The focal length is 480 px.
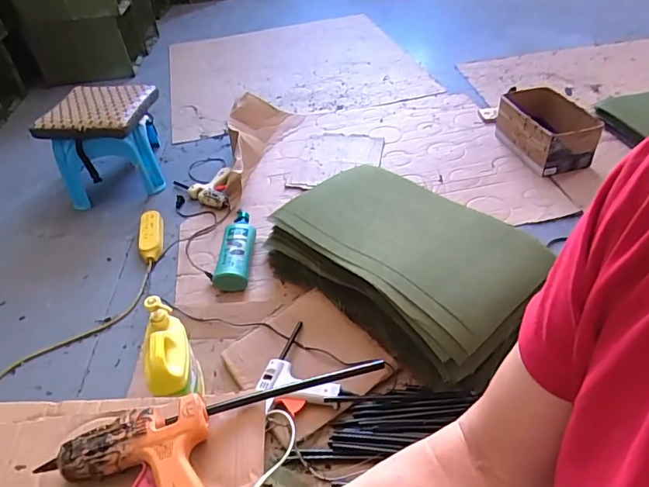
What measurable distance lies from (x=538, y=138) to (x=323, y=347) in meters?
0.923

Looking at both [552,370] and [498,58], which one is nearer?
[552,370]

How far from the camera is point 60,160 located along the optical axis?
1.512 meters

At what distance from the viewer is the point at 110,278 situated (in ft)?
4.029

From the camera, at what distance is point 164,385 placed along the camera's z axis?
2.656 ft

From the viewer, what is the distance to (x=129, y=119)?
4.412 feet

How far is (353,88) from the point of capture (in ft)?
6.403

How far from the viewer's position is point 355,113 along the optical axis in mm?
1797

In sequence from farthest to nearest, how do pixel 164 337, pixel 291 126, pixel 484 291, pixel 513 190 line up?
pixel 291 126 → pixel 513 190 → pixel 484 291 → pixel 164 337

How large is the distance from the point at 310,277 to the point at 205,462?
606 millimetres

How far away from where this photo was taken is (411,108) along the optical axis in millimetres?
1797

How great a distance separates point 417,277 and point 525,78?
134.7cm

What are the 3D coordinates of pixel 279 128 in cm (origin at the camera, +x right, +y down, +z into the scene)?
(-16.2, -41.2, 171.2)

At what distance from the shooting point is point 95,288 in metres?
1.222

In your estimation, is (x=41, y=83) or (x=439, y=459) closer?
(x=439, y=459)

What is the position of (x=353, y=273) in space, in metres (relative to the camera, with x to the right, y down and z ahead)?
(0.060, 0.061, 0.979)

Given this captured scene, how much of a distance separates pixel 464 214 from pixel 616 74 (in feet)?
3.961

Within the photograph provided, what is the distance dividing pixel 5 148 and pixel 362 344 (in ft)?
5.102

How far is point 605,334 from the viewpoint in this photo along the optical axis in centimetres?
27.0

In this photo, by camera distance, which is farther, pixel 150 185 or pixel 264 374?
pixel 150 185

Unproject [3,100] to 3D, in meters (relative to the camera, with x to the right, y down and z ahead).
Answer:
(-1.373, -0.613, 2.048)

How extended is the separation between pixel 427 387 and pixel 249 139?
1.009 meters

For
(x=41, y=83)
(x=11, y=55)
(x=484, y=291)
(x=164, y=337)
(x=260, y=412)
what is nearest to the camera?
(x=260, y=412)
